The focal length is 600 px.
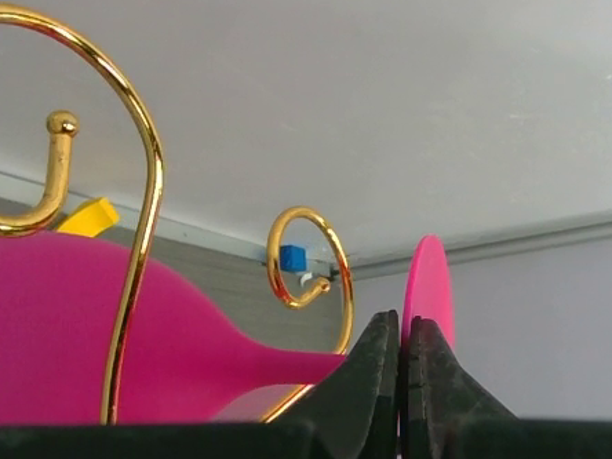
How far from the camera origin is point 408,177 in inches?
23.23

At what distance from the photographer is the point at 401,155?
532mm

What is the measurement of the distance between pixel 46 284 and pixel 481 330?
79.0 cm

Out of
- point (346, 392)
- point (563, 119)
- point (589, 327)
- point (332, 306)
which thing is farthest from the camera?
point (332, 306)

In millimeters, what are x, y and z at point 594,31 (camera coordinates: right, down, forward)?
(183, -127, 355)

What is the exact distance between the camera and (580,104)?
1.479ft

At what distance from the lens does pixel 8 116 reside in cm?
43.2

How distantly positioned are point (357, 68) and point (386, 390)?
327 millimetres

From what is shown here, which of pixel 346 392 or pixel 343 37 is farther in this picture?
pixel 343 37

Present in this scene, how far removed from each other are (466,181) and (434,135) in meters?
0.127

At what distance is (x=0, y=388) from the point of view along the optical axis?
0.544 ft

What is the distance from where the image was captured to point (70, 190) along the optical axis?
565mm

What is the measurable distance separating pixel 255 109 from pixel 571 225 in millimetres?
564

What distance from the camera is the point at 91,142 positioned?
47.8 cm

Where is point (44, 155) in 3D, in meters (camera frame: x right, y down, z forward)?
(-0.195, -0.056, 0.496)

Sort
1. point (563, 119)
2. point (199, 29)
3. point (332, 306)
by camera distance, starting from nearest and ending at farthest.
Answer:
1. point (199, 29)
2. point (563, 119)
3. point (332, 306)

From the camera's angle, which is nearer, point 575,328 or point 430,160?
point 430,160

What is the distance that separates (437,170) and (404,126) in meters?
0.111

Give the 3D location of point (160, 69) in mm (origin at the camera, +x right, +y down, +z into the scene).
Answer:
(-85, -96, 381)

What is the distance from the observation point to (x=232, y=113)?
0.442m

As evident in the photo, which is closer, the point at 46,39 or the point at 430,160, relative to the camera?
the point at 46,39

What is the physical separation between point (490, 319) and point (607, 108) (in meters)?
0.476

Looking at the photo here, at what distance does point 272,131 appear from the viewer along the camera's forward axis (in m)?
0.475
